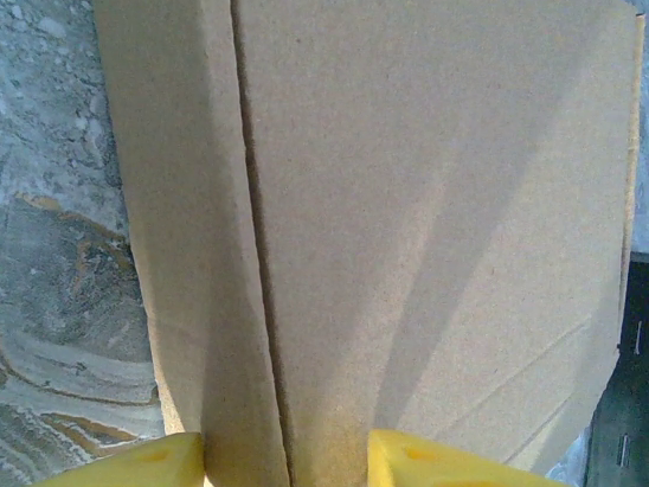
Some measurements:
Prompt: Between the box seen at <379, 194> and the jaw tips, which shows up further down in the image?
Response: In the image, the jaw tips appear further down.

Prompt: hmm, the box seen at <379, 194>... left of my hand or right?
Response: To center on the box seen at <379, 194>, the arm must translate right.

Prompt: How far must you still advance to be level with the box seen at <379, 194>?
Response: The remaining forward travel before the fingers are even with the box seen at <379, 194> is 1.6 cm.

